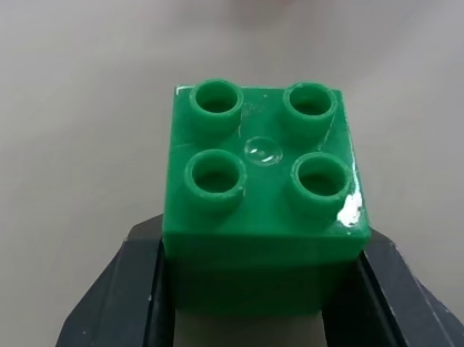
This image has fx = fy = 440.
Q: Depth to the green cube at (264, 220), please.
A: It's 2.7 inches away.
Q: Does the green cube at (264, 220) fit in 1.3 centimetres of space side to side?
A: No.
